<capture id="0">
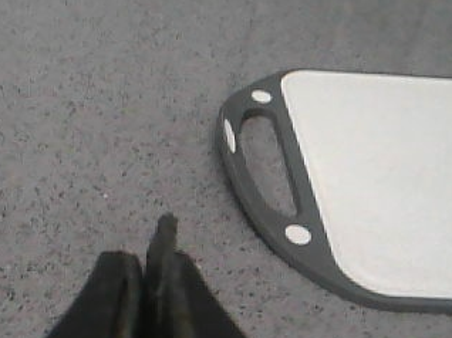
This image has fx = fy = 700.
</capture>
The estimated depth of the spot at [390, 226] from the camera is 447 mm.
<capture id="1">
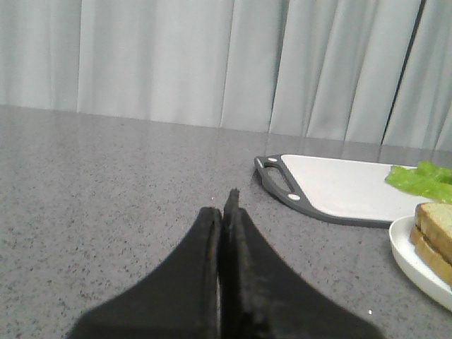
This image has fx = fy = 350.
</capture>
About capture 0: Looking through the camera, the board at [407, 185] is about 482 mm away.
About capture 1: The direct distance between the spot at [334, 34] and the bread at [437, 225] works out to 531 mm.
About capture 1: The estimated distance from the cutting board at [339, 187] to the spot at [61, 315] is 388 mm.
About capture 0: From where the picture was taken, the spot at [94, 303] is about 102 mm away.
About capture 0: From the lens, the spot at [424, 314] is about 404 mm away.
